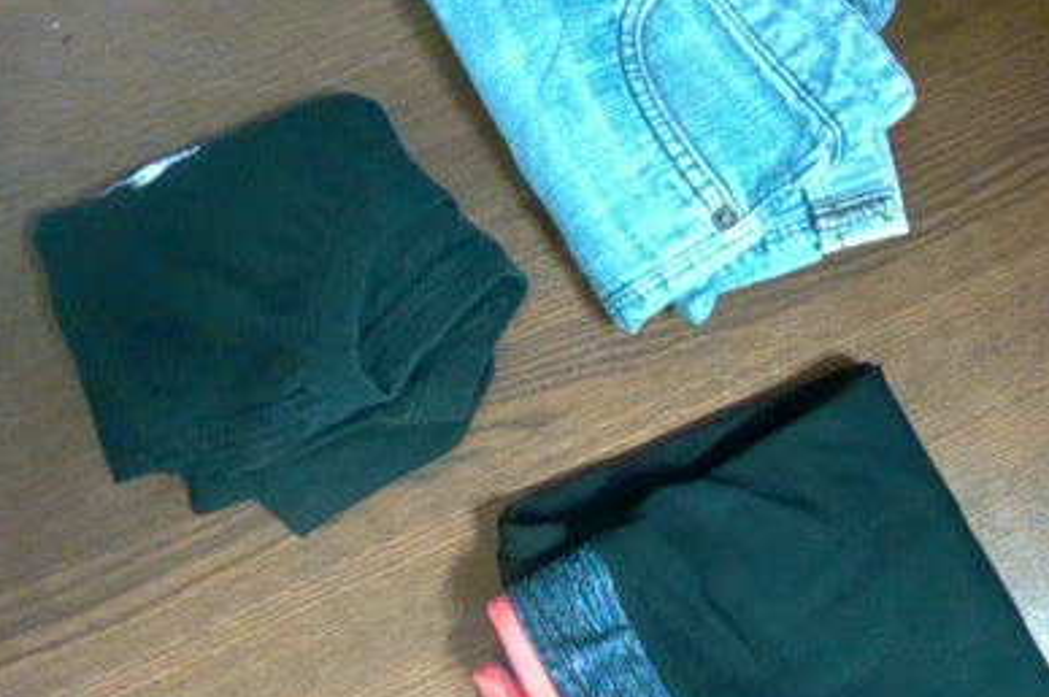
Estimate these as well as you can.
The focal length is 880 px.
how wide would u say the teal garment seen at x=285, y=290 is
roughly 16.2 centimeters

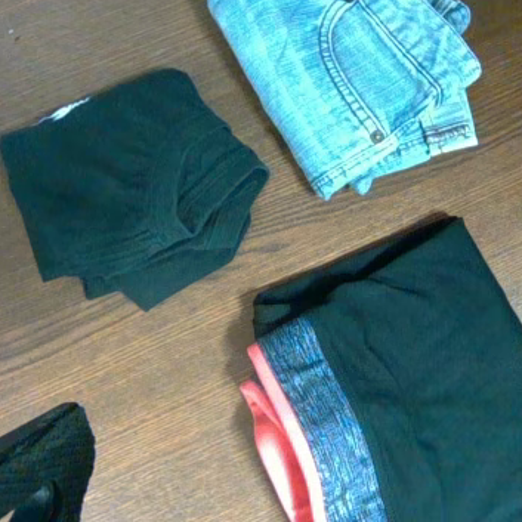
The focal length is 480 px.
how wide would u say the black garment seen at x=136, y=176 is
roughly 16.5 centimeters

